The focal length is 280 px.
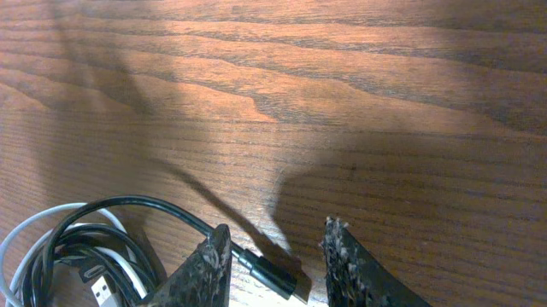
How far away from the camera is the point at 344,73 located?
4.66 inches

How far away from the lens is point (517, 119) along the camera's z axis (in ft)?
0.308

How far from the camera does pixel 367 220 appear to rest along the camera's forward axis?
0.108 metres

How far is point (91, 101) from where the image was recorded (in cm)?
17.9

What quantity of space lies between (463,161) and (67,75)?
238 mm

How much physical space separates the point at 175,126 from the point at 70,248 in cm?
8.3

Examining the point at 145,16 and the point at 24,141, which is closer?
the point at 145,16

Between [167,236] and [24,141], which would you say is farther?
[24,141]

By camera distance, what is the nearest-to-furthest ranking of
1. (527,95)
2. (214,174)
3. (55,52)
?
(527,95)
(214,174)
(55,52)

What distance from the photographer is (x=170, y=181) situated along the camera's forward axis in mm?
146

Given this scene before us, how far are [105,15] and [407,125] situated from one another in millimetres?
199

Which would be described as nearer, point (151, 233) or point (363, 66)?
point (363, 66)

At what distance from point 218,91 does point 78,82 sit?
4.50 inches

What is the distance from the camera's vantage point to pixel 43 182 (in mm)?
187

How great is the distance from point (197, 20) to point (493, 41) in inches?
5.41

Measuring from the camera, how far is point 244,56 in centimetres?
13.8

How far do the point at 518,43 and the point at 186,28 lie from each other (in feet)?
0.492

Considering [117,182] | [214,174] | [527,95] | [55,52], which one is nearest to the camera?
[527,95]

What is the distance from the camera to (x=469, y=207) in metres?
0.096

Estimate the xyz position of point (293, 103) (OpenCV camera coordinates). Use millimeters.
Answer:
(10, -22, 126)

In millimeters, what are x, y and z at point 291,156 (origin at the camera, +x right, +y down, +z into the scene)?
(9, 2, 123)

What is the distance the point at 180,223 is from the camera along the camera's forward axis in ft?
0.461

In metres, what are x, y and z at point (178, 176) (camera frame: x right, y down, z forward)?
(-0.048, 0.013, 0.145)
